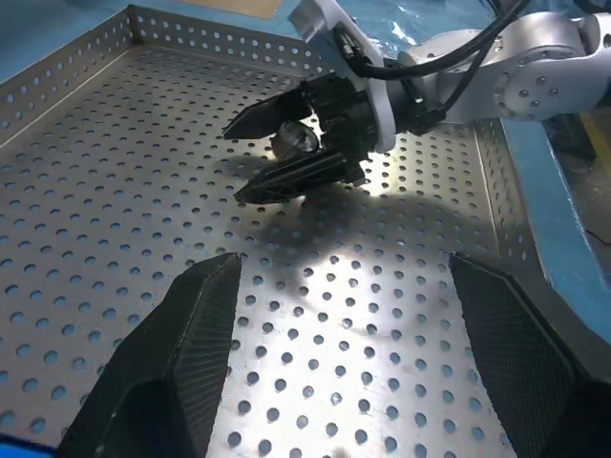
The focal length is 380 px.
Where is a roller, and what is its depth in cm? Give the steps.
Location: (297, 141)
Endpoints: (271, 144), (314, 132)
Apparent span = √((314 − 271)² + (144 − 132)²) = 45 px
Physical span ≈ 3.5 cm
Depth = focal length × physical span / apparent span = 380 × 3.5 / 45 = 29.6 cm
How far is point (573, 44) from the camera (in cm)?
23.1
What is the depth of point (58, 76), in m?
0.337
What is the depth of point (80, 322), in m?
0.203
